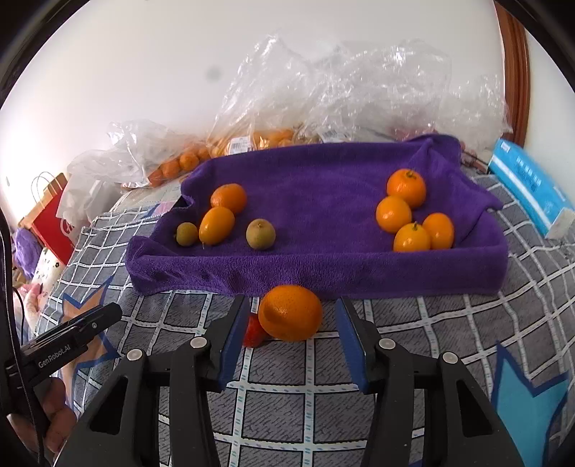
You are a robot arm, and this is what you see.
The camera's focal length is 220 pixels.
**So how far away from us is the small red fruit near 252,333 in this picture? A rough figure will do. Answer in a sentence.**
The small red fruit near 252,333 is at a depth of 13 centimeters.

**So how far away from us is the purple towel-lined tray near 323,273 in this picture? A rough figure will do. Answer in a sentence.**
The purple towel-lined tray near 323,273 is at a depth of 14 centimeters.

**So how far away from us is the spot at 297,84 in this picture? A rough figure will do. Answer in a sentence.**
The spot at 297,84 is at a depth of 31 centimeters.

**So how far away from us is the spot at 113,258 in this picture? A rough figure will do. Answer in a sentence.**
The spot at 113,258 is at a depth of 24 centimeters.

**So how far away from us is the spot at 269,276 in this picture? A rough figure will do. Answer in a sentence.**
The spot at 269,276 is at a depth of 15 centimeters.

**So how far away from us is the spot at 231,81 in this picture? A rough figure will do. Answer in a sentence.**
The spot at 231,81 is at a depth of 35 centimeters.

